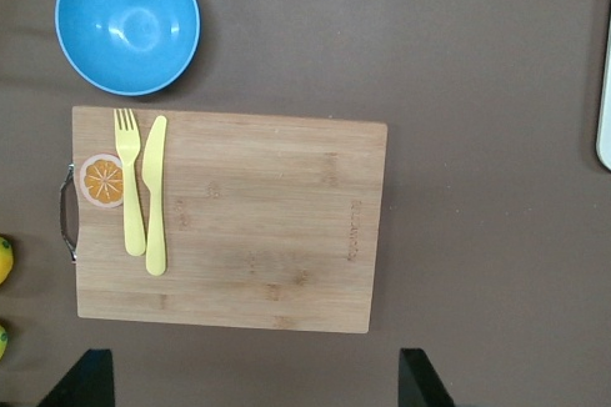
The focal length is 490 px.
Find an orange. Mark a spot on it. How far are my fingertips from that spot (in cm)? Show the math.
Where the fingertips would meet: pixel (257, 359), depth ≈ 16.4 cm
Orange: pixel (101, 171), depth ≈ 50.8 cm
Ahead = object depth − fingertip depth = 50.8 − 16.4 = 34.4 cm
Right of the fingertips ≈ -18.5 cm
Down from the fingertips ≈ -6.7 cm
Straight-line distance = √(ahead² + right² + down²) = √(34.4² + (-18.5)² + (-6.7)²) = 39.6 cm
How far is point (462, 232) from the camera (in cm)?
53.2
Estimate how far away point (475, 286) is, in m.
0.543
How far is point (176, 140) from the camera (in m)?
0.504
